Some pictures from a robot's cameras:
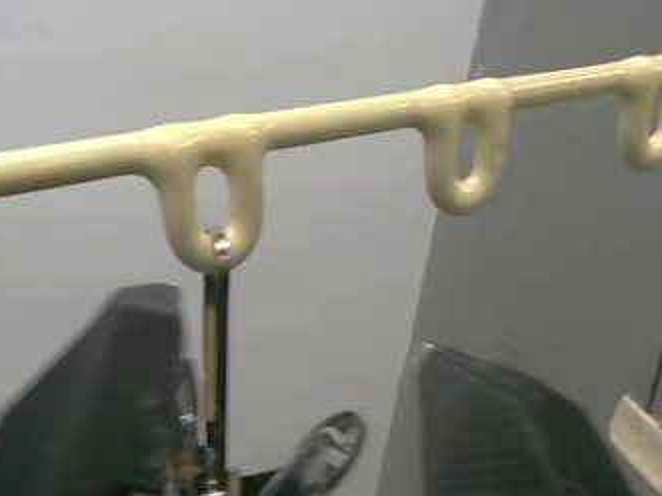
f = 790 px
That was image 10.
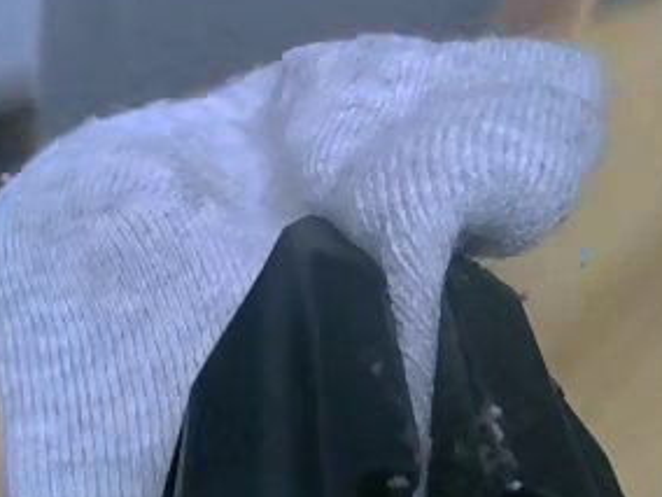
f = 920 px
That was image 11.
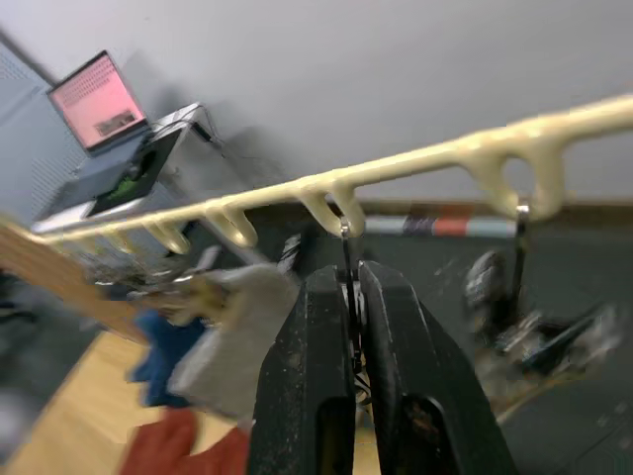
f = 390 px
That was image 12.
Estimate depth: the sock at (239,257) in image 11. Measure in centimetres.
10.2 cm

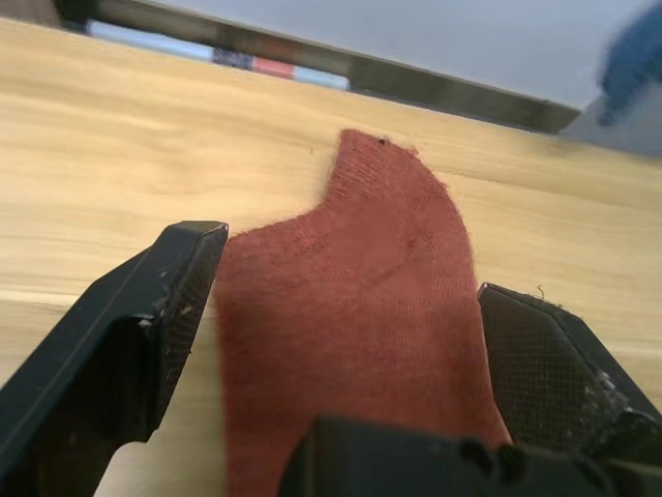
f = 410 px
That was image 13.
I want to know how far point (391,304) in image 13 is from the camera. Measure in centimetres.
11.5 cm

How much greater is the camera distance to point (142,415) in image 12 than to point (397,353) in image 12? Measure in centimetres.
37.3 cm

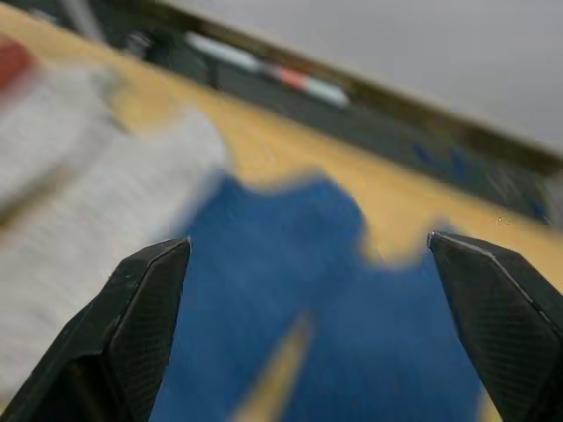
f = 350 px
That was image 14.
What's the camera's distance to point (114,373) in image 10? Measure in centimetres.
7.4 cm

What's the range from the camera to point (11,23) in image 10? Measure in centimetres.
67.4 cm

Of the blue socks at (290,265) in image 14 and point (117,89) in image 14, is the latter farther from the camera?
Yes

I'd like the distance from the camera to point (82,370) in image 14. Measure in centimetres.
5.7 cm

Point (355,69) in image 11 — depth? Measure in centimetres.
11.9 cm

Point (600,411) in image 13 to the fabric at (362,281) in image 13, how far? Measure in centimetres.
6.6 cm

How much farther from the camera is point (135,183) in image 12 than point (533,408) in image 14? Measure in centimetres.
91.4 cm

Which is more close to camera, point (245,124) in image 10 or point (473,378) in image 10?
Point (473,378) in image 10

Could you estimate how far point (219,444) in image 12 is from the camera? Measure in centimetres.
35.7 cm

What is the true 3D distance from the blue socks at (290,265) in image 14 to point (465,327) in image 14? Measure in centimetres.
13.7 cm

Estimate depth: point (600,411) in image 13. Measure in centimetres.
6.4 cm

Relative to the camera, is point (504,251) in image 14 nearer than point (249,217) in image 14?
Yes

